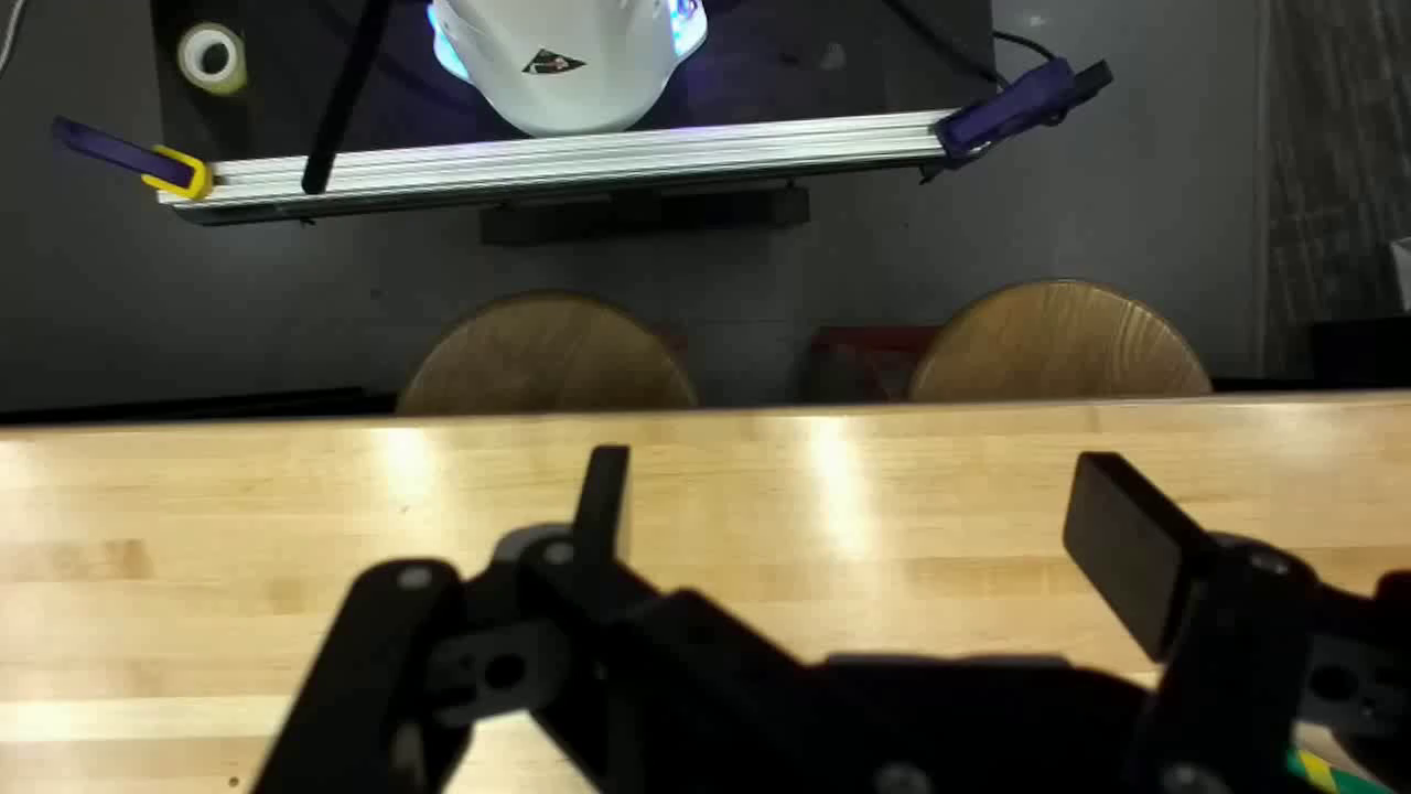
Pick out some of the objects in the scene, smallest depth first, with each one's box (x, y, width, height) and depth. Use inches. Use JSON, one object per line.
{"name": "round wooden stool", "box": [398, 293, 298, 123], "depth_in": 34.7}
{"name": "round wooden stool", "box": [909, 281, 302, 122], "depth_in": 35.0}

